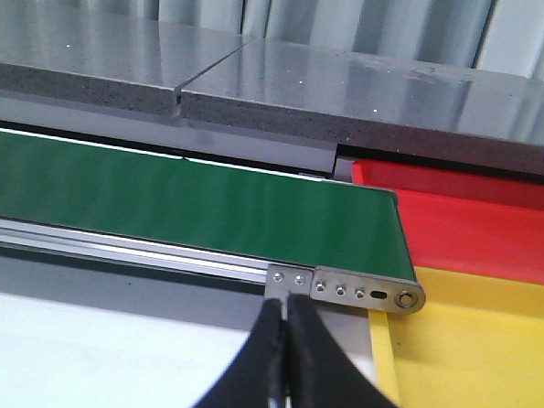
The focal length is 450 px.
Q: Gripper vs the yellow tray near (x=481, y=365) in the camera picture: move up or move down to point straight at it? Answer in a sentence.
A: In the camera picture, the jaws need to travel toward the yellow tray by going down.
